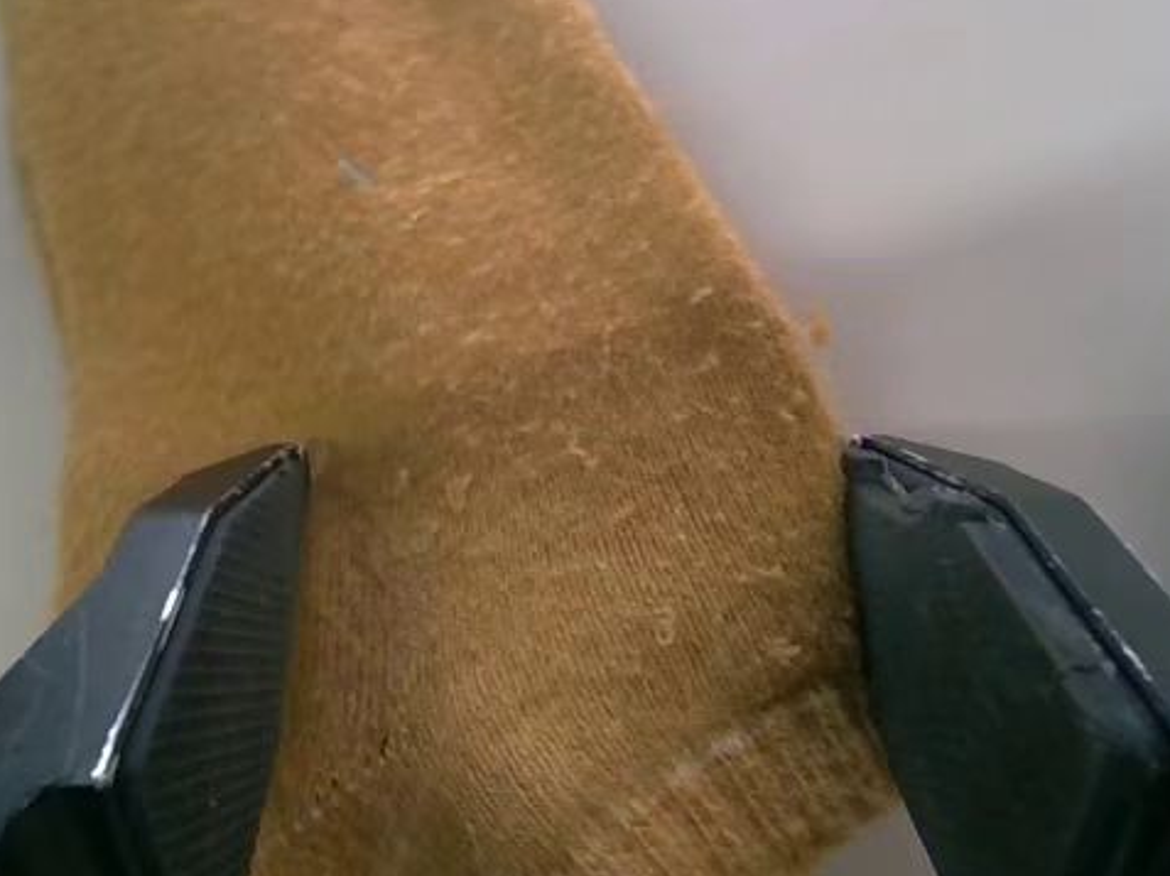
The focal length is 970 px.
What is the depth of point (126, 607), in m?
0.07
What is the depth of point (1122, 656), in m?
0.06
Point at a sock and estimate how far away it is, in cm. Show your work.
Position in the image: (361, 202)
Edge pixels: (69, 426), (787, 318)
Size in the image = √((787 - 69)² + (426 - 318)²) = 726 px
True size ≈ 8.1 cm
Depth = focal length · true size / size in the image = 970 · 8.1 / 726 = 10.8 cm
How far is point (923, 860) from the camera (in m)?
0.08
